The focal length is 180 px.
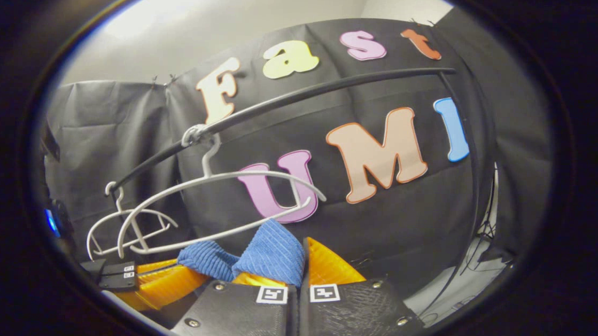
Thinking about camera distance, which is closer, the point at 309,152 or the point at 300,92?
the point at 300,92

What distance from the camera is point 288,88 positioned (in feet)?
1.959

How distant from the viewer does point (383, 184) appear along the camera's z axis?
1.806 ft

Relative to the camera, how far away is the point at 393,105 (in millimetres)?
517

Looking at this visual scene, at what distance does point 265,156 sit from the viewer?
626 mm

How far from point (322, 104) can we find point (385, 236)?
0.622 m

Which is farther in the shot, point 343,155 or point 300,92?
point 343,155

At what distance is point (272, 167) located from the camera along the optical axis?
2.046ft

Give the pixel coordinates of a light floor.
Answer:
[461, 287]

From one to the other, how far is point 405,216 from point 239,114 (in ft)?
2.177

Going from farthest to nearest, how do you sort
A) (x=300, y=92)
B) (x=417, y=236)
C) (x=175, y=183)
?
(x=175, y=183)
(x=417, y=236)
(x=300, y=92)

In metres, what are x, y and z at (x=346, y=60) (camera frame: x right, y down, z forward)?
(0.194, -0.503, 0.556)

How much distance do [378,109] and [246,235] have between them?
0.746 m

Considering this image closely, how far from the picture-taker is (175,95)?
69.2 centimetres

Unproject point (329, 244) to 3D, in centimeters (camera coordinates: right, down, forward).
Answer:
(12.3, 34.4, 60.6)

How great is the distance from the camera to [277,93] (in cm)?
60.6

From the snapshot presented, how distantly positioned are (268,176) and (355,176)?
1.037 ft

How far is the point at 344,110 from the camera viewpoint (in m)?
0.552
